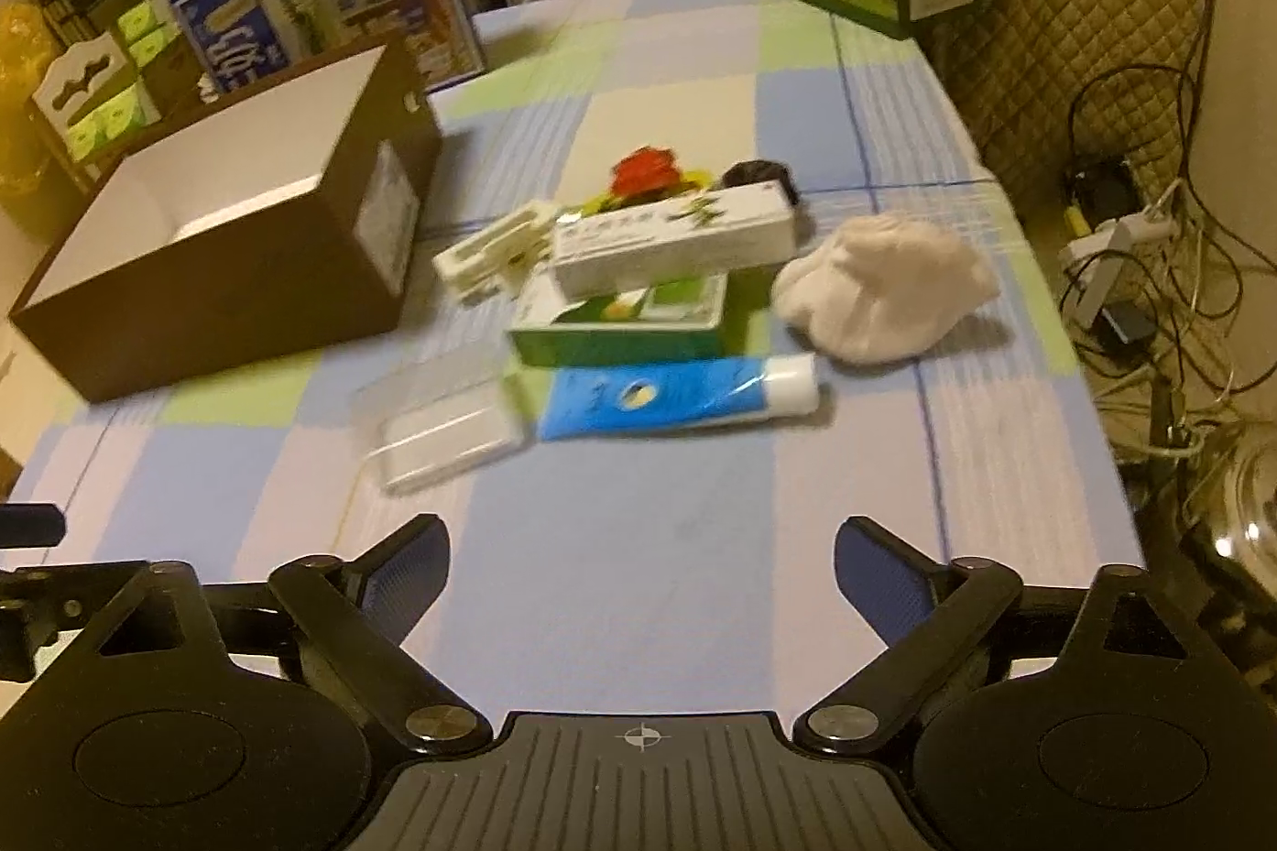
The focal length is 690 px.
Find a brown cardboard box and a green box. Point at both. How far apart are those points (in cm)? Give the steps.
Brown cardboard box: at (258, 229), depth ≈ 35.4 cm
Green box: at (676, 320), depth ≈ 34.2 cm
Gap across the image ≈ 24.8 cm
Depth gap = 35.4 - 34.2 = 1.2 cm
Total distance = √(gap across the image² + depth gap²) = √(24.8² + 1.2²) = 24.8 cm
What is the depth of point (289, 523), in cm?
34.4
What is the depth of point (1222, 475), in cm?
38.4
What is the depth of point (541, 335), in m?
0.364
